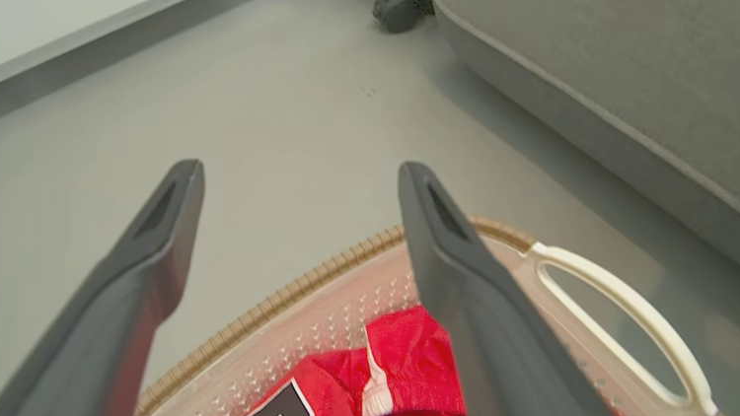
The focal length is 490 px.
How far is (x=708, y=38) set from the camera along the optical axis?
0.34 meters

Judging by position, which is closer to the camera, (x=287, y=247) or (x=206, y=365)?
(x=206, y=365)

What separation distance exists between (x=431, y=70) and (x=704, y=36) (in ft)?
1.02

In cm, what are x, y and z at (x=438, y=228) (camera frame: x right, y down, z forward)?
(1.2, 0.3, 9.1)

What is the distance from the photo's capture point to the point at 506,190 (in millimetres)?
522

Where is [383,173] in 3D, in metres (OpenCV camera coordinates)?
(0.014, -0.038, 0.523)

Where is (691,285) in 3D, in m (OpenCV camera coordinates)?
(0.283, 0.067, 0.483)

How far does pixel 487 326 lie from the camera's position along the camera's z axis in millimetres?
75

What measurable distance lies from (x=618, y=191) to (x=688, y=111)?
0.544 feet

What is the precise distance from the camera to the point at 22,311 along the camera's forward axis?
40.7 cm

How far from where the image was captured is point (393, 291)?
356 millimetres

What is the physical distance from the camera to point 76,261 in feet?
1.43

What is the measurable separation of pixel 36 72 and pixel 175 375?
0.53 metres

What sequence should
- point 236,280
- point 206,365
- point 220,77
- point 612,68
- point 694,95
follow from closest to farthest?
point 206,365 → point 694,95 → point 612,68 → point 236,280 → point 220,77

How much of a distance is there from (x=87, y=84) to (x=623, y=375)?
61.6 cm

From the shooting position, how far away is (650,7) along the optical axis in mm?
350

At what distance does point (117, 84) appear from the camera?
0.56 m

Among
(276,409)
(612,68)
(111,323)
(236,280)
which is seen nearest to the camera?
(111,323)

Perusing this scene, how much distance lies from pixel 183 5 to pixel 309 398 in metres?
0.60

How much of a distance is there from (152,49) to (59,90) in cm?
13.2

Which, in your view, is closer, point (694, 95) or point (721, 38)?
point (721, 38)

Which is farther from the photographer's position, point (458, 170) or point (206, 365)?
point (458, 170)

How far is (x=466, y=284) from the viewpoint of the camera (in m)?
0.08
